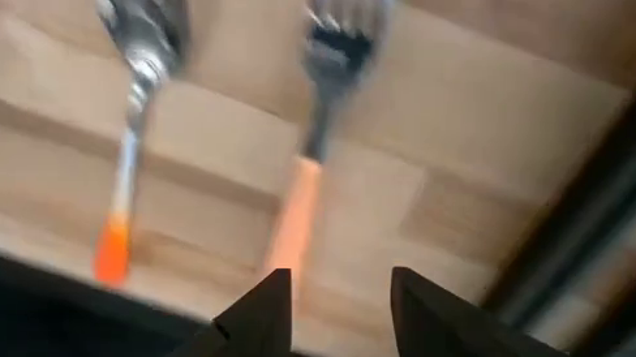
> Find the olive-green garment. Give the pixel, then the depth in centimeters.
I can't see the olive-green garment here.
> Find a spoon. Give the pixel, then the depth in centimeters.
(137, 55), 16.6 cm
